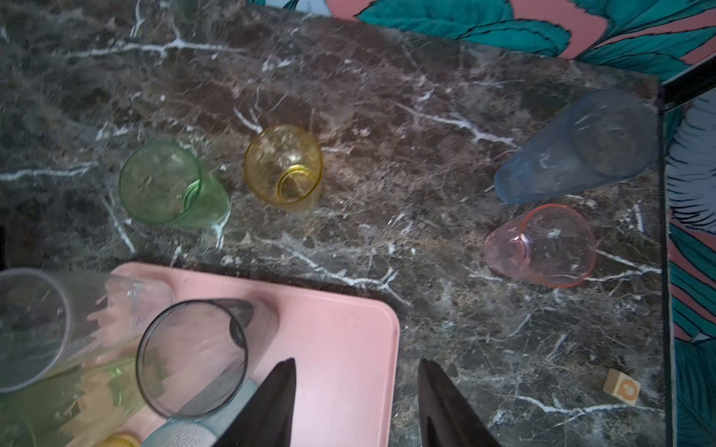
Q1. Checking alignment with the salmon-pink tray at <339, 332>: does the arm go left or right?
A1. left

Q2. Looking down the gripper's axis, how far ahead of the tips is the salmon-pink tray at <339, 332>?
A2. around 178 mm

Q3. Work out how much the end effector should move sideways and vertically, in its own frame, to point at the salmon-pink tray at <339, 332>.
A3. left: 17 mm / down: 173 mm

